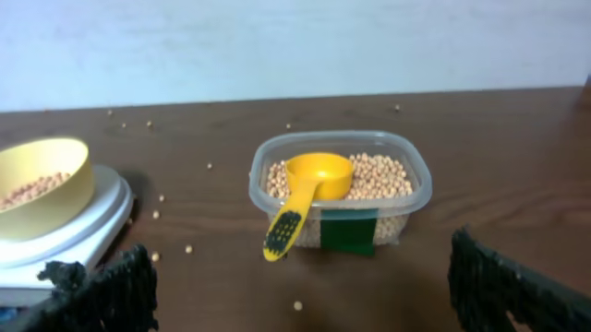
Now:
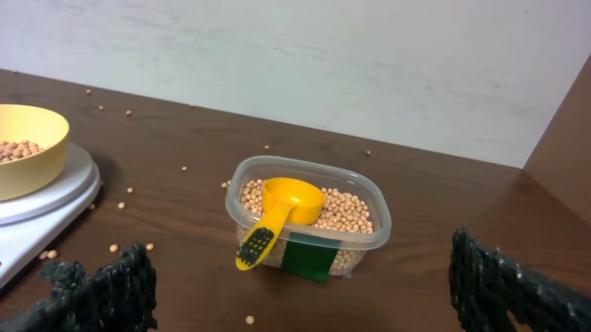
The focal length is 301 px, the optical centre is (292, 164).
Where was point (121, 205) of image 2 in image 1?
[156, 214]
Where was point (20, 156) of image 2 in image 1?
[55, 187]
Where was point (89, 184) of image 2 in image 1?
[121, 201]
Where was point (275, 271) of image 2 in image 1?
[317, 252]
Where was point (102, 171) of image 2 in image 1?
[132, 186]
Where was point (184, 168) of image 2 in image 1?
[209, 165]
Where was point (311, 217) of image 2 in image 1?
[342, 189]
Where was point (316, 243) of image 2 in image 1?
[351, 217]
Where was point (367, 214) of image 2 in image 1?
[403, 174]
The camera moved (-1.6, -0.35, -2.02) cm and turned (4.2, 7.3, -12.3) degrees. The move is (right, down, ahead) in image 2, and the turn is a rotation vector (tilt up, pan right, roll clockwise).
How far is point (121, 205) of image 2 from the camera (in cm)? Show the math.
Same point in image 1: (156, 214)
Lens distortion: small
With the camera's turn undone = (156, 214) rotated by (-4.2, -7.3, 12.3) degrees = (94, 204)
Parallax in x = 94 - 121 = -27 px
Pixels from centre = 94 - 292 = -198 px
Depth = (focal length × move right - pixels from centre × move ahead) / parallax = (301 × (-1.6) - (-198) × (-2.02)) / (-27) = (-481.6 - 399.96) / (-27) = -881.56 / (-27) = 32.7 cm
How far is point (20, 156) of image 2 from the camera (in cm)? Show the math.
Same point in image 1: (55, 187)
Lens distortion: small
With the camera's turn undone = (55, 187) rotated by (-4.2, -7.3, 12.3) degrees = (-17, 151)
Parallax in x = -17 - 20 = -37 px
Pixels from centre = -17 - 292 = -309 px
Depth = (focal length × move right - pixels from centre × move ahead) / parallax = (301 × (-1.6) - (-309) × (-2.02)) / (-37) = (-481.6 - 624.18) / (-37) = -1105.78 / (-37) = 29.9 cm
